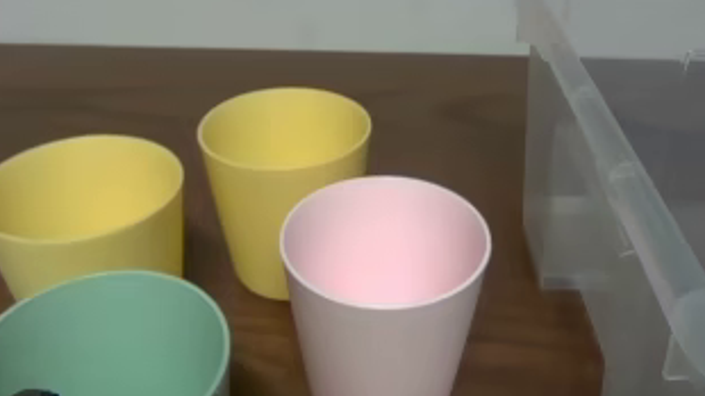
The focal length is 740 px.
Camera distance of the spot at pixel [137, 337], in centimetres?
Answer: 26.1
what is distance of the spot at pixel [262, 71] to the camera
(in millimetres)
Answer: 569
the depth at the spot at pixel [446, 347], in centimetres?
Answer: 26.2
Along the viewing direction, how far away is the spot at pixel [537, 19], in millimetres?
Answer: 312
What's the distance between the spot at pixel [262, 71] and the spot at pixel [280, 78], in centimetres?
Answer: 1.8
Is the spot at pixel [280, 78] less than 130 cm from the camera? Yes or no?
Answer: yes
